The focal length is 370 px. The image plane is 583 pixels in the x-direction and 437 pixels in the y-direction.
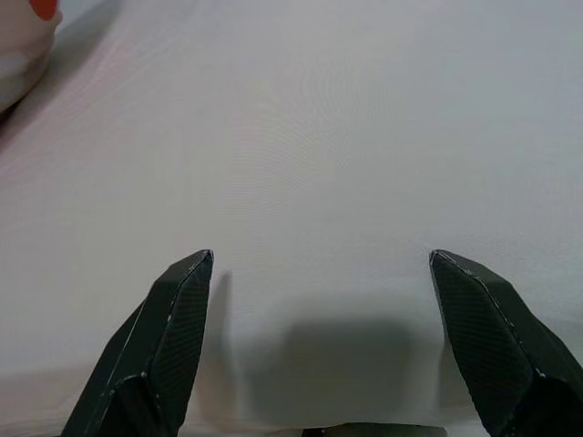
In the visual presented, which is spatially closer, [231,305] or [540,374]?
[540,374]

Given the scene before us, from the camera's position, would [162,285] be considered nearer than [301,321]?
Yes

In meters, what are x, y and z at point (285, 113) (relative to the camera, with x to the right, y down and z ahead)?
(-0.002, -0.046, 0.169)

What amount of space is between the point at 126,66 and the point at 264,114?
15.5 cm

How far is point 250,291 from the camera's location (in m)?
0.125

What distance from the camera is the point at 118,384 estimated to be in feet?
0.205

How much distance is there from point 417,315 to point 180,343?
65mm

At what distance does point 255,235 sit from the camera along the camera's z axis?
13.6 cm

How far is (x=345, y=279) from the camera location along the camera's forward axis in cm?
11.5

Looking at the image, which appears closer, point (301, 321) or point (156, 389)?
point (156, 389)

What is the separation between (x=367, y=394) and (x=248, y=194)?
0.276ft

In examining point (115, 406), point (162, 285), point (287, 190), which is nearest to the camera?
point (115, 406)

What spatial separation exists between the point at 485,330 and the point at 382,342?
34 millimetres

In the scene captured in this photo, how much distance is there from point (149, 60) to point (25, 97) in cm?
11.7

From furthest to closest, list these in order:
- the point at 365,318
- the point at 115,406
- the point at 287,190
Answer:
1. the point at 287,190
2. the point at 365,318
3. the point at 115,406

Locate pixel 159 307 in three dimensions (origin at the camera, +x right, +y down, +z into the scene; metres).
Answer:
(-0.028, 0.020, 0.077)

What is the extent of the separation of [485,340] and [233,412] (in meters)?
0.083

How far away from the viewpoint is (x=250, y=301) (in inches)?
4.84

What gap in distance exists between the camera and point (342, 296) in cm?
11.3

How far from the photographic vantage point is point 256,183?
0.494ft

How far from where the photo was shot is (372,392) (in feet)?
0.345

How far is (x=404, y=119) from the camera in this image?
14.1 cm

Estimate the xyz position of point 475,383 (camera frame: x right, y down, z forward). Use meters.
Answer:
(0.042, 0.039, 0.082)
